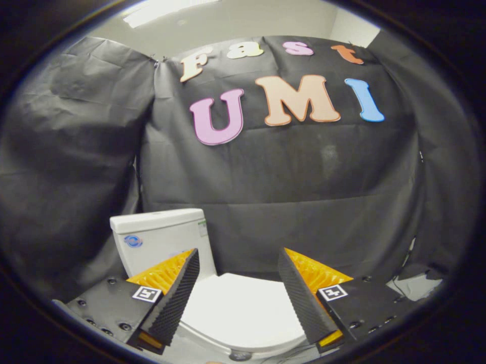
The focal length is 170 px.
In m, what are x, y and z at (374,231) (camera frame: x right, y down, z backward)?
(0.596, 0.251, -0.538)

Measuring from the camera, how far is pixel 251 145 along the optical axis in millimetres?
692

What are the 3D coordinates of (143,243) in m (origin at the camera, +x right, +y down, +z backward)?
(-0.250, 0.175, -0.337)

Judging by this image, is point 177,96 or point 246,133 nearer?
point 246,133

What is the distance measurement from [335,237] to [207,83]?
1078mm

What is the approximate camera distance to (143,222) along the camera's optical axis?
1.152 ft

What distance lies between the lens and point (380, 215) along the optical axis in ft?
1.76

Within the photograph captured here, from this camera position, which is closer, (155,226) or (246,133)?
(155,226)

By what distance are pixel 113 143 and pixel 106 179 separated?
0.636 feet

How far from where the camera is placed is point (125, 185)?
0.68 metres

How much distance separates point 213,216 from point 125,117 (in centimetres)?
75.9

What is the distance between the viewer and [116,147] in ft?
2.05

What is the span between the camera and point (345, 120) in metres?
0.56

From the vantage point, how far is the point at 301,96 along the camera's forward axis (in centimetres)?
60.3

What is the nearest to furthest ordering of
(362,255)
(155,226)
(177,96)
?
(155,226) < (362,255) < (177,96)

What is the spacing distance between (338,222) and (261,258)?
0.38 m

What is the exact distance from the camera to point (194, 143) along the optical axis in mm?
774
